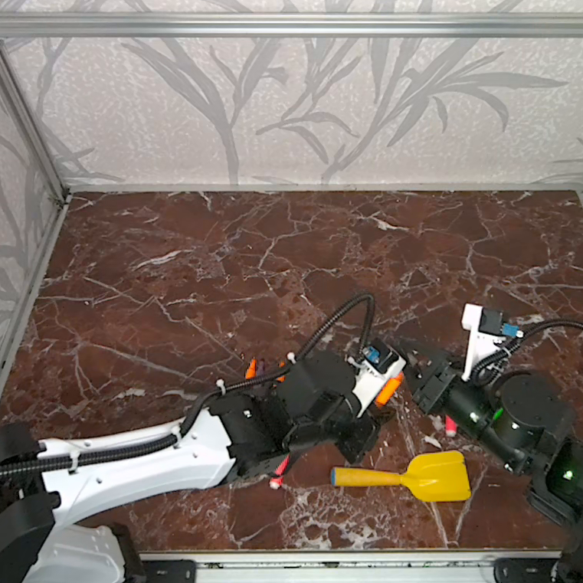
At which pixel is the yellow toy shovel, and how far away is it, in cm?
(432, 476), 84.0 cm
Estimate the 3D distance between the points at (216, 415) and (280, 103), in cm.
70.8
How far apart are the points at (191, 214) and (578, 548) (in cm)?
88.2
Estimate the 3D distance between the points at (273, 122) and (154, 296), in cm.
42.0
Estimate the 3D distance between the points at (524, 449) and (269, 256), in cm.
63.5
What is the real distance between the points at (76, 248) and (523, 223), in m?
0.925
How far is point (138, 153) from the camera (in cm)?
121.0
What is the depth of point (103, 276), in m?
1.094
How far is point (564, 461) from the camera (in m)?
0.607
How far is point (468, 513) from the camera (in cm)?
81.9
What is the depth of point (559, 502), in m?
0.583
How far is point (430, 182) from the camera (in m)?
1.284
